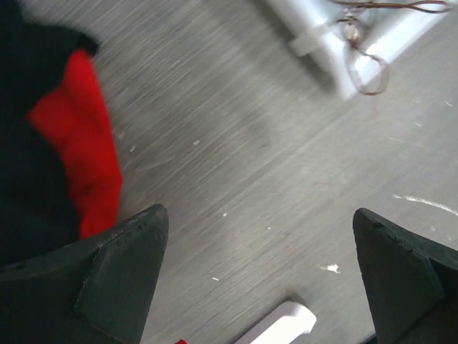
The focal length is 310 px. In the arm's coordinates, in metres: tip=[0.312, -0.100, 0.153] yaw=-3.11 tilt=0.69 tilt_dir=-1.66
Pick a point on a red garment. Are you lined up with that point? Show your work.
Red garment: pixel (67, 117)
Going straight down, the gripper lands at: (246, 165)
Gap right in the picture ≈ -0.146 m
Gap up in the picture ≈ 0.044 m
Picture right, in the arm's axes = (cos(yaw), sin(yaw)) = (cos(-3.11), sin(-3.11)) = (-1.000, -0.032)
Picture up, in the arm's axes = (-sin(yaw), cos(yaw)) = (0.032, -1.000)
Move = gap right · picture right + gap up · picture up = -0.146 · (-1.000, -0.032) + 0.044 · (0.032, -1.000) = (0.147, -0.039) m
Goal = tip + move = (0.312, -0.100) + (0.147, -0.039) = (0.459, -0.139) m
Distance to move = √(0.147² + (-0.039)²) = 0.152 m
Lined up (within 0.02 m)? 0.152 ≥ 0.02, so no
